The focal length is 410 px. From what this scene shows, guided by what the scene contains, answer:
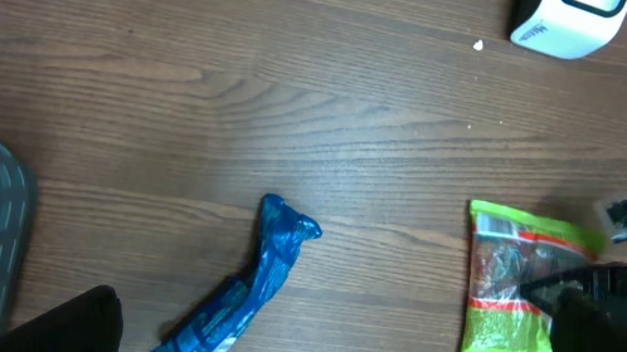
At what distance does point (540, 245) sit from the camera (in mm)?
432

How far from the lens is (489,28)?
0.428 m

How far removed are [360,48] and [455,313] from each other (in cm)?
29.1

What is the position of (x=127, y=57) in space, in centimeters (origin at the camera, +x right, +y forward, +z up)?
(-17.1, 38.0, 11.0)

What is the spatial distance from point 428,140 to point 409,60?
84mm

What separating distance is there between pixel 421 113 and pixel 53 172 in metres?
0.351

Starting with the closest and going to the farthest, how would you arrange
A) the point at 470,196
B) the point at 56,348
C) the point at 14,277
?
the point at 56,348
the point at 14,277
the point at 470,196

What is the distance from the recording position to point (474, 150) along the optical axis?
0.425m

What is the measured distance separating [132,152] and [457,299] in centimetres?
35.2

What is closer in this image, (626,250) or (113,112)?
(113,112)

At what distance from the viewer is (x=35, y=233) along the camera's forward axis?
0.371m

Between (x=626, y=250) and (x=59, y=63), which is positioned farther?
(x=626, y=250)

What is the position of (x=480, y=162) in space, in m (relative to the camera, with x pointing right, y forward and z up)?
(0.177, 0.426, 0.014)

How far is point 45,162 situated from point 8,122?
0.047 meters

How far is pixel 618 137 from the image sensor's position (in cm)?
44.8

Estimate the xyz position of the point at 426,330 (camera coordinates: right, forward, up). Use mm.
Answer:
(116, 417, -158)

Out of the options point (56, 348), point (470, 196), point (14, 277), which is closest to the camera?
point (56, 348)

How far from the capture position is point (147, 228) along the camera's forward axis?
1.255ft

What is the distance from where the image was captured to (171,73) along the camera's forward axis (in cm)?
38.5

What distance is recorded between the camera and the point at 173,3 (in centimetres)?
38.6

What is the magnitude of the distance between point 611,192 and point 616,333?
47.7 cm

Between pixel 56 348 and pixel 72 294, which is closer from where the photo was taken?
pixel 56 348

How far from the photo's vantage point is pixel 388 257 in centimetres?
41.2
